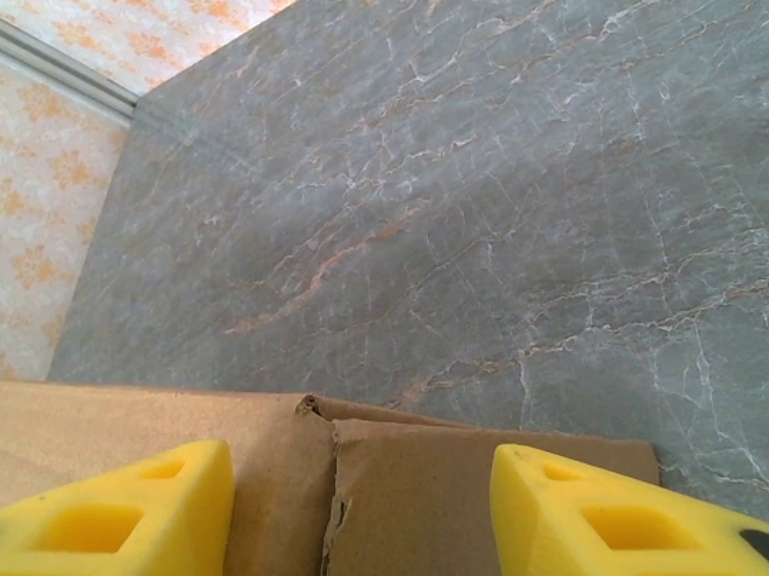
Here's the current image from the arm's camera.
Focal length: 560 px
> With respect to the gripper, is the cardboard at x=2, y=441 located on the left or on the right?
That's left.
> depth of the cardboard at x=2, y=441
It's roughly 18.3 centimetres from the lens.
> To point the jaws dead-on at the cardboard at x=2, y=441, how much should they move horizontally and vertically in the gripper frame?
The gripper should go 12.0 centimetres left and 6.1 centimetres down.
